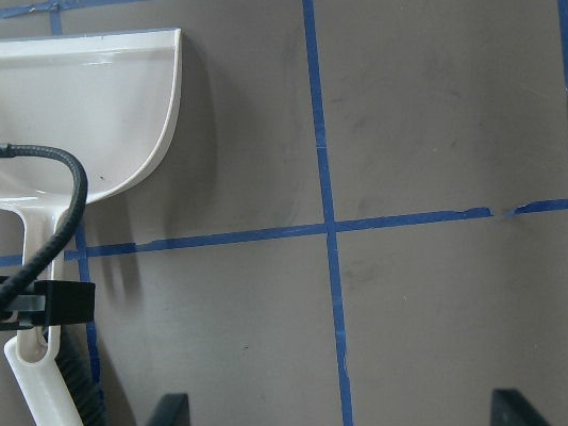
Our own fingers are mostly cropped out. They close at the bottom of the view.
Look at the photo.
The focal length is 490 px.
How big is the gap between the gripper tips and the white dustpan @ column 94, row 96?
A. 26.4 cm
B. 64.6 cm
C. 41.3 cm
C.
